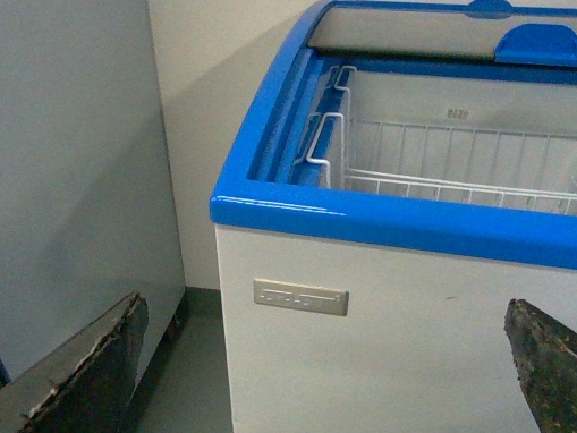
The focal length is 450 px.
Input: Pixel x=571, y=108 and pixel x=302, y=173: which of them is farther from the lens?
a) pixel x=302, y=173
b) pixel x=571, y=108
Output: b
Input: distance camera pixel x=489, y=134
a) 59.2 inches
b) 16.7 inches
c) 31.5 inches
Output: c
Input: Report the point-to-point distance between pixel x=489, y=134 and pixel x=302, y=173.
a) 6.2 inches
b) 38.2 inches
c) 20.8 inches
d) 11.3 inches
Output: c
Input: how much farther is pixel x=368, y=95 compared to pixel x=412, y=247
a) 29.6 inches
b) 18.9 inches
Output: b
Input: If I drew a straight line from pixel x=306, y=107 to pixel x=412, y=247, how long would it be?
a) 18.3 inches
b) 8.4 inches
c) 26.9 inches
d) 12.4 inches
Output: b
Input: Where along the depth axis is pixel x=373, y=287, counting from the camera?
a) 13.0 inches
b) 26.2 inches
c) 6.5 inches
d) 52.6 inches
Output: a
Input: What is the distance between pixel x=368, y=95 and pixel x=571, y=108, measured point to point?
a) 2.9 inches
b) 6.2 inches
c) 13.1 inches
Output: c
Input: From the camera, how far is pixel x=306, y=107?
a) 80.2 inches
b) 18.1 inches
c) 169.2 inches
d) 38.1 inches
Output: b
